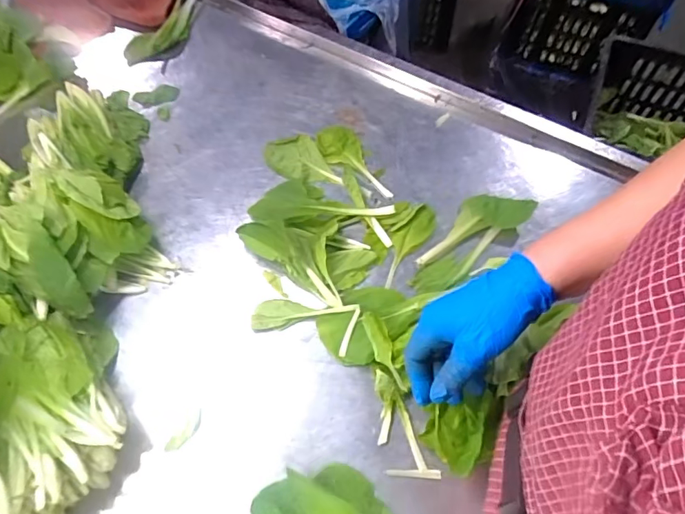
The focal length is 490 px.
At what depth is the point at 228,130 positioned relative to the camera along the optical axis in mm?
629

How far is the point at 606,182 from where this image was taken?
0.591 m

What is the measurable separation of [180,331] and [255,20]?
43.7 cm

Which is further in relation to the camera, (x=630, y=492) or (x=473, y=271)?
(x=473, y=271)

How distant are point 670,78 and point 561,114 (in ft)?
1.154

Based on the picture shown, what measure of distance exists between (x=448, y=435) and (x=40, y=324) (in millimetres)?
399

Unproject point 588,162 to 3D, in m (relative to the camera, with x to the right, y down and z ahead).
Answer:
(0.299, -0.114, 0.599)

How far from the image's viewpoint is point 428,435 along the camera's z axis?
47.8 centimetres

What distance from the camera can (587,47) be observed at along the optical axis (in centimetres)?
120.3

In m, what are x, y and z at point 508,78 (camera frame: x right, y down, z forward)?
(0.445, -0.477, 1.323)

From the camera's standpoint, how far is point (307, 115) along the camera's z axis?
640 mm

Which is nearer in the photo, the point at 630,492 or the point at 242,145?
the point at 630,492

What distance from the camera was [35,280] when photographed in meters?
0.484

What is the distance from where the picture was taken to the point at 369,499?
458 mm

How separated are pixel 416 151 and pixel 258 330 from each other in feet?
0.951

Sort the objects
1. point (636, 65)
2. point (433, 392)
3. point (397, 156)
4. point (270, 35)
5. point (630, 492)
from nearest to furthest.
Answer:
point (630, 492) < point (433, 392) < point (397, 156) < point (270, 35) < point (636, 65)

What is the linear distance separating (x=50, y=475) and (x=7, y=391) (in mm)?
84

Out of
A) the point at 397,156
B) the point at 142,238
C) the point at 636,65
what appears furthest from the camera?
the point at 636,65

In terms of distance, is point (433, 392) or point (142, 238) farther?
point (142, 238)

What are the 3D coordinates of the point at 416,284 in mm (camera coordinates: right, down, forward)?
(82, 30, 547)

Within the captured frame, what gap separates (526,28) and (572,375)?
1169mm

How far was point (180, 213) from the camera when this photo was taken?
0.586m

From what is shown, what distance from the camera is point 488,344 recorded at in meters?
0.392
